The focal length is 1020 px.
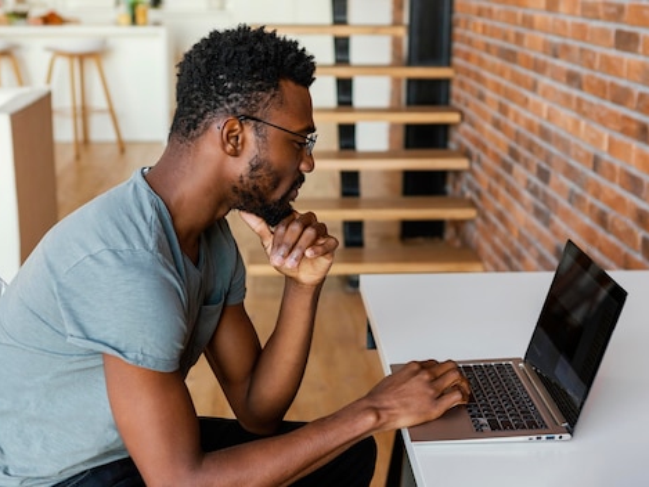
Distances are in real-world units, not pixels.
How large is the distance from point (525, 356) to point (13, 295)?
0.75 meters

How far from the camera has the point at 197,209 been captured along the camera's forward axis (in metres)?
1.42

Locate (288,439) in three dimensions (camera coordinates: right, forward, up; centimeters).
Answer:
(-5, 129, -25)

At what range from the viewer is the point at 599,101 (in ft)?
8.35

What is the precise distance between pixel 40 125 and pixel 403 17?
2.97 meters

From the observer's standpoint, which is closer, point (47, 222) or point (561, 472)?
point (561, 472)

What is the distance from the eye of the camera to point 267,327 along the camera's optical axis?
3.83 meters

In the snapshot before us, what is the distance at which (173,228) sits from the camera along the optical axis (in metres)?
1.40

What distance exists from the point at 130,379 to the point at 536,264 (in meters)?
2.20

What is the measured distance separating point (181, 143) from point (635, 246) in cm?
126

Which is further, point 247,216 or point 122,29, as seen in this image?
point 122,29

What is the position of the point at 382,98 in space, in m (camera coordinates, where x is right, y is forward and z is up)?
(0.41, 7.14, 1.02)

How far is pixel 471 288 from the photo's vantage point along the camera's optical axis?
1.87 m

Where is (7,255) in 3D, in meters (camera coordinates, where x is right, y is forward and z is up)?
(-1.19, 3.83, -0.04)

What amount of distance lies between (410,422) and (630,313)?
0.61 metres

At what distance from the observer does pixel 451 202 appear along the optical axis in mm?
4363

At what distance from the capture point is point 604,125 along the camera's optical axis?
251cm

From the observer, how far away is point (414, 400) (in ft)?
4.23

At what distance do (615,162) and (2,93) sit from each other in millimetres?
2929

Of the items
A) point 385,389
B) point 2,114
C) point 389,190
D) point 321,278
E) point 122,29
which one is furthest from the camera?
point 122,29

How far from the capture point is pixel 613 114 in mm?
2429

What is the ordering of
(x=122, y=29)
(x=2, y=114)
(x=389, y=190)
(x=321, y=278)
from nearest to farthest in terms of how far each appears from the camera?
(x=321, y=278) → (x=2, y=114) → (x=389, y=190) → (x=122, y=29)

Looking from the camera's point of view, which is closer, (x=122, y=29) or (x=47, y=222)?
(x=47, y=222)
